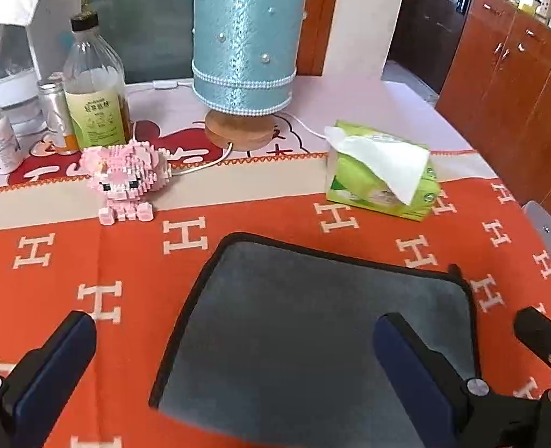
Which is at a greater distance from the camera, pixel column 116, row 221 or pixel column 505, row 157? Pixel column 505, row 157 is the farther one.
Depth estimate for pixel column 278, row 343, please. I need it in cm. That's 27.0 centimetres.
Which is closest to the camera between pixel column 300, row 80 and pixel column 122, row 168? Pixel column 122, row 168 is in front.
